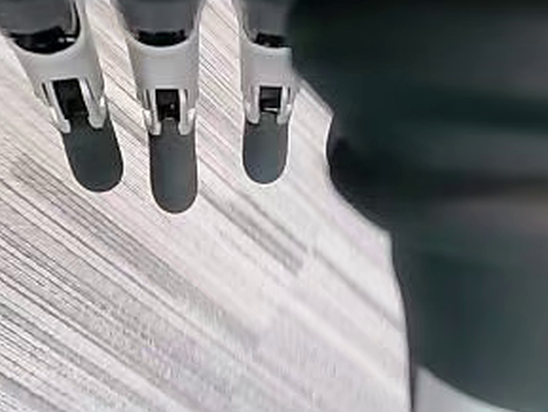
**Find the real distance, not the image one, between the point at (82, 226) and the point at (366, 63).
(A) 52.2cm
(B) 24.8cm
(C) 11.8cm**
A

**distance from camera to the point at (82, 226)?
(A) 54.0cm
(B) 233.6cm
(C) 26.0cm
(D) 112.4cm**
A

**Please tell me the depth of the point at (478, 316) as seen from the camera.
(A) 4.4cm
(B) 6.3cm
(C) 9.1cm
(D) 3.1cm**
B

**30cm: is the point at (67, 44) farther than that from the camera?
(A) No
(B) Yes**
A

**Answer this for the image: the point at (311, 407) closer to the camera than the point at (469, 350)?
(A) No
(B) Yes**
A

**Now find how far the point at (311, 407) is from the point at (67, 44).
(A) 59.1cm
(B) 34.1cm**
A

